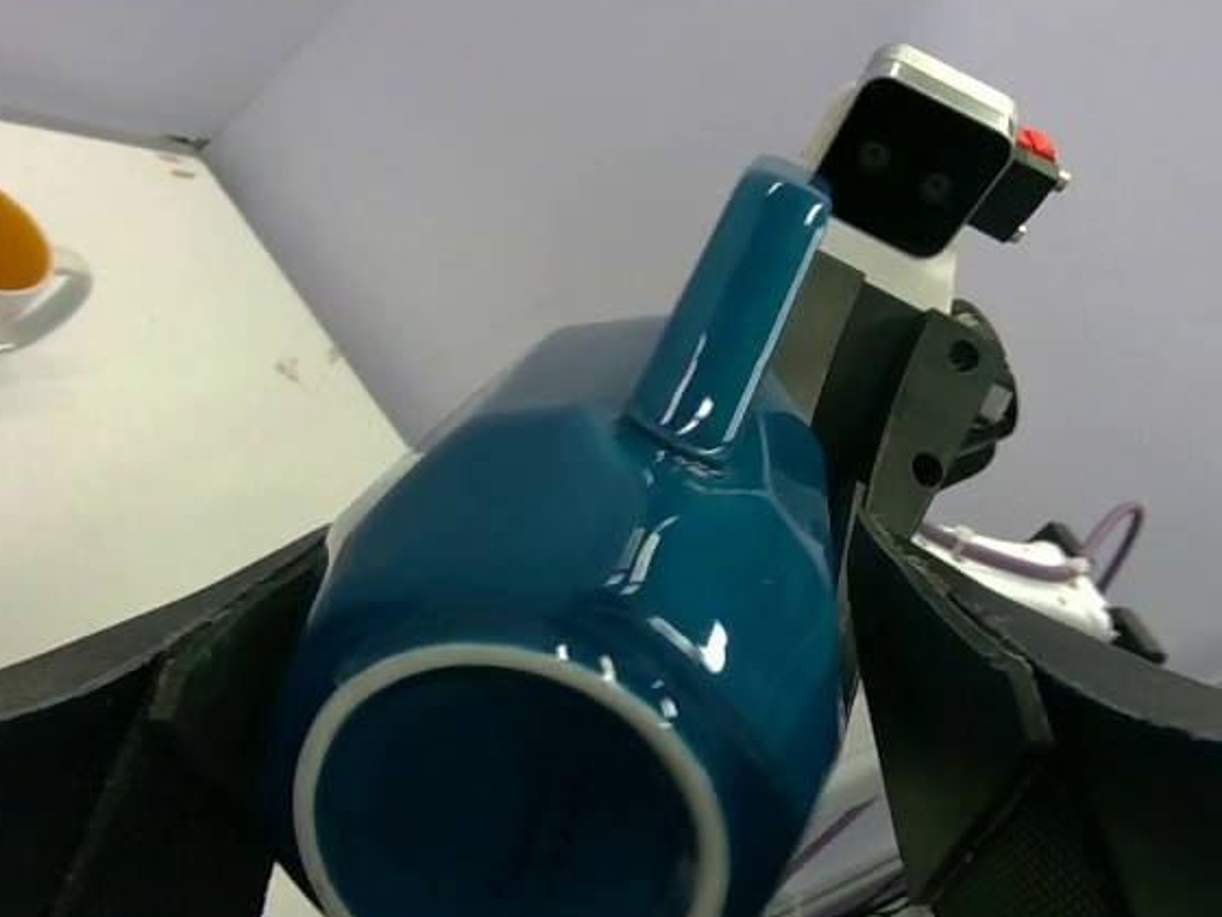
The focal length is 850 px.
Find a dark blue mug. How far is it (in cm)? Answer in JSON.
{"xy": [558, 715], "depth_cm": 9.5}
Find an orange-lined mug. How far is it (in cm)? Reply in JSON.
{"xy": [7, 286], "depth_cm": 43.4}
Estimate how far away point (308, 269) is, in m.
0.903
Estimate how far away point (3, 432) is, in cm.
49.4
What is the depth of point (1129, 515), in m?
0.743
